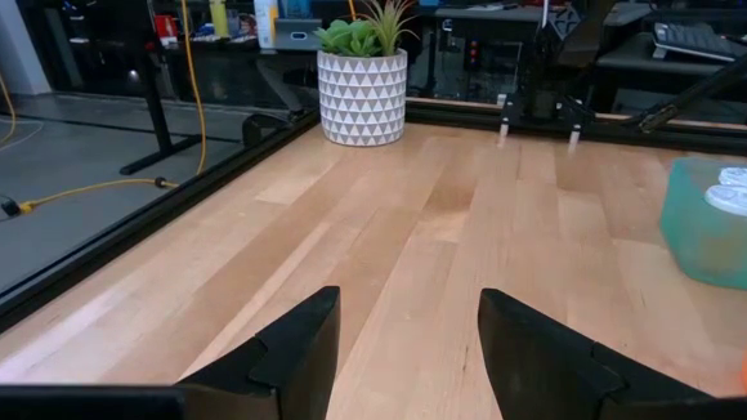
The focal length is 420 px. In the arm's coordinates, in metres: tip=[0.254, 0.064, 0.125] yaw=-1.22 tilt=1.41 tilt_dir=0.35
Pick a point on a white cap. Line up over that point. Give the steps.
White cap: at (745, 201)
Where the gripper would land: below the image
Error right in the image ≈ 0.278 m
Error up in the image ≈ 0.208 m
Image right, in the arm's axes = (cos(yaw), sin(yaw)) = (cos(-1.22), sin(-1.22)) = (0.344, -0.939)
Image up, in the arm's axes = (-sin(yaw), cos(yaw)) = (0.939, 0.344)
Move = error right × image right + error up × image up = 0.278 × (0.344, -0.939) + 0.208 × (0.939, 0.344) = (0.291, -0.189) m
New position = tip + move = (0.254, 0.064) + (0.291, -0.189) = (0.545, -0.125) m
Distance to move = √(0.291² + (-0.189)²) = 0.347 m
Already lined up (within 0.02 m)? 0.347 ≥ 0.02, so no
